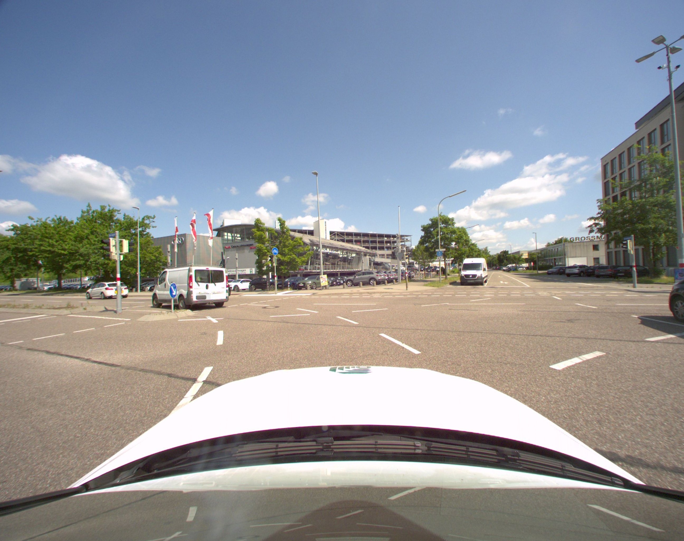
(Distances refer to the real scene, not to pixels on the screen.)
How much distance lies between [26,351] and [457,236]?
29.5 m

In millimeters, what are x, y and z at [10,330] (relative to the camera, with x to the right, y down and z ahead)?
(-11940, 2168, 9079)

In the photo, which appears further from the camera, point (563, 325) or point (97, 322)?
point (97, 322)

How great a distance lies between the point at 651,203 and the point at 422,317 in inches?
1114

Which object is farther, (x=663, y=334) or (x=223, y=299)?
(x=223, y=299)

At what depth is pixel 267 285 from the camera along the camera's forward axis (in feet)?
77.1

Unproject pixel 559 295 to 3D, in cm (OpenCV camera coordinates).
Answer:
(1140, 138, 1371)

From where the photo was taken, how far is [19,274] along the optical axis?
4974 centimetres

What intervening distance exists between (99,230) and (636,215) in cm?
6341

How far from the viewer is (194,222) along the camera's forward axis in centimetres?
2806

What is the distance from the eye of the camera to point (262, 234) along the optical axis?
22.2 m

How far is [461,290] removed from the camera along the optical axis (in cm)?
1829

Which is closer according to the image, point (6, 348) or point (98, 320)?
point (6, 348)

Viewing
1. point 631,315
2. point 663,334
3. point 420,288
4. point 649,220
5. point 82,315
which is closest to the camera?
point 663,334

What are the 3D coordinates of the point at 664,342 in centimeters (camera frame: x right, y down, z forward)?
(596, 136, 480)

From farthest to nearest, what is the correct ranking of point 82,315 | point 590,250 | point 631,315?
1. point 590,250
2. point 82,315
3. point 631,315

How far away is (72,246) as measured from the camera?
106 ft

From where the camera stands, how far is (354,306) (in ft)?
38.4

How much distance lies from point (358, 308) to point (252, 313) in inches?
174

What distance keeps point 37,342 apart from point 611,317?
15.9 m

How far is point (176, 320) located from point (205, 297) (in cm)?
192

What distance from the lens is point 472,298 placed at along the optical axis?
43.5 feet

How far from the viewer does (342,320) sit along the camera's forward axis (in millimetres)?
8155
